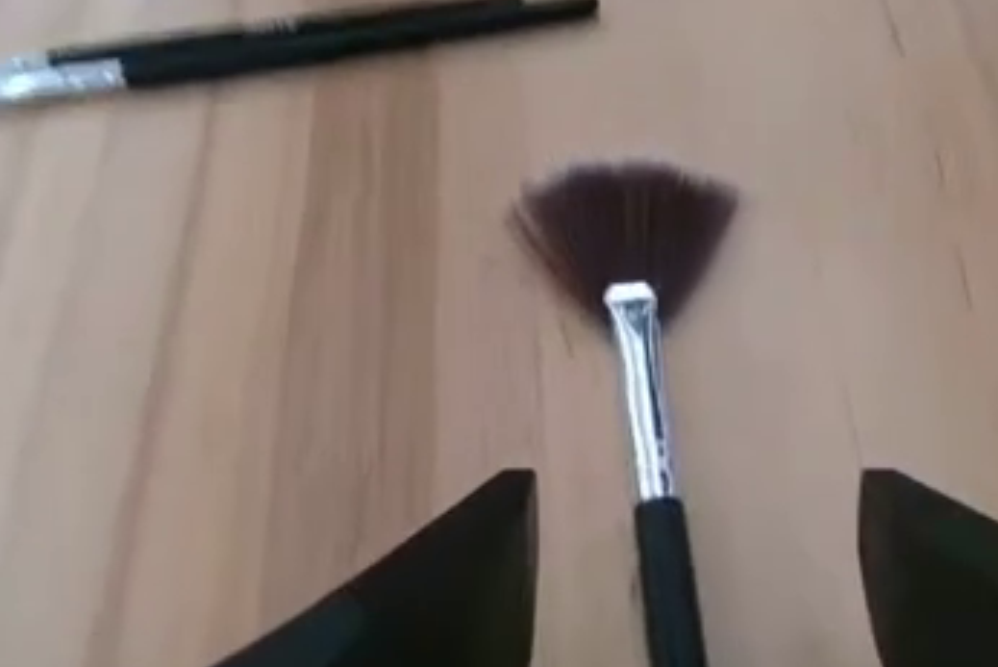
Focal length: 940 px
1. Does a leftward nudge carry the dark handle at pixel (664, 561) away from the centre or toward the centre of the image?
toward the centre
2. If this image loads line by line from the top down, which of the dark handle at pixel (664, 561) or the makeup brush at pixel (621, 226) appears on screen first?
the makeup brush
3. Once the picture is rotated 180 degrees, which would have the smaller top-origin y pixel value, the dark handle at pixel (664, 561) or the makeup brush at pixel (621, 226)?
the dark handle
4. In photo terms, if a rope tied to the dark handle at pixel (664, 561) is pulled rightwards, does the dark handle at pixel (664, 561) move toward the centre or away from the centre?
away from the centre
